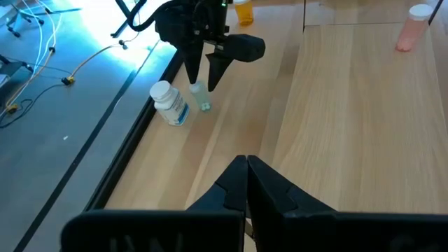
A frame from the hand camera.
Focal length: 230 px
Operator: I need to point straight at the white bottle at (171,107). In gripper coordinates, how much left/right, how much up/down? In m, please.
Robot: 0.109 m to the left, 0.049 m down.
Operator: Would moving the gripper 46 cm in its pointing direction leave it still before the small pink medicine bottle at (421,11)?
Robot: No.
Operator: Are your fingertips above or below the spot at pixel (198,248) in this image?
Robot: Above.
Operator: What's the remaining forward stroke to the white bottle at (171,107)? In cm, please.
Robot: 30.1 cm.
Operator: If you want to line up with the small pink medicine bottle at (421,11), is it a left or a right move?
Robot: Right.
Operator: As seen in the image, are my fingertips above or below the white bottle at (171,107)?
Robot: Below.
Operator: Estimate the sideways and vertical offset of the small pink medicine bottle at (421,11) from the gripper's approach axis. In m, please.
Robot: 0.258 m to the right, 0.101 m up.
